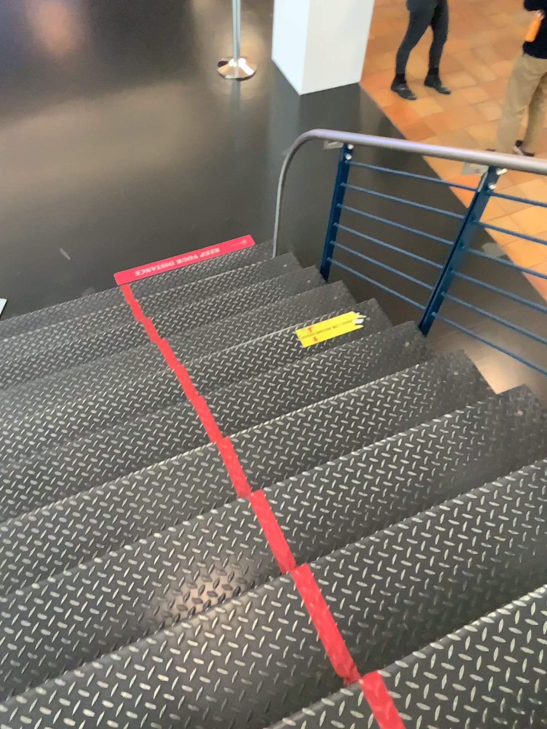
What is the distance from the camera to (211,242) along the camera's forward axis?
4305mm

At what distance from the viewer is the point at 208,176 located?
4.70 metres

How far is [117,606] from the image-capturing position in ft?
5.28

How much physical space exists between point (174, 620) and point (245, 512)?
40 centimetres

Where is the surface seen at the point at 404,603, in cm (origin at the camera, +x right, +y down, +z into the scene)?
(33, 62, 151)

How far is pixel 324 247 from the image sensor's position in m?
4.22

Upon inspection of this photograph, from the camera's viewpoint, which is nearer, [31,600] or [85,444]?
[31,600]

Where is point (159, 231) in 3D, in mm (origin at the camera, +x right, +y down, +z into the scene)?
(-811, -909, 4344)

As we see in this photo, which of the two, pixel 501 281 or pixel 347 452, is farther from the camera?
pixel 501 281

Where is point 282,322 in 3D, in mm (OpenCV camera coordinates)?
(49, -178, 3045)

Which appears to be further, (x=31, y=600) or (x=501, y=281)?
(x=501, y=281)

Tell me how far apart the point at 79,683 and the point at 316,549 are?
2.22 feet

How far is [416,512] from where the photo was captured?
1.70 m

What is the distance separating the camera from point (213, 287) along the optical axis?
11.7 ft

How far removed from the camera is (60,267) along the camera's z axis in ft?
13.4

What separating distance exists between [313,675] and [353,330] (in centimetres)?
167

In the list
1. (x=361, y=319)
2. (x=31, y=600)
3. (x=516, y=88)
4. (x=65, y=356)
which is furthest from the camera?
(x=516, y=88)

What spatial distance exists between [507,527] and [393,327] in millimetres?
1312

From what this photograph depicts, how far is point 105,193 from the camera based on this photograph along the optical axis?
4.52 meters

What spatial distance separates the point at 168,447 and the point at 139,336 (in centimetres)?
105

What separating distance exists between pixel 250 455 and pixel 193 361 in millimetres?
803

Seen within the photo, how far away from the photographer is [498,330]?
12.8 ft

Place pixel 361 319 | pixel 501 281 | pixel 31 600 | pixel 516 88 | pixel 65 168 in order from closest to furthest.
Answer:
pixel 31 600 → pixel 361 319 → pixel 501 281 → pixel 516 88 → pixel 65 168
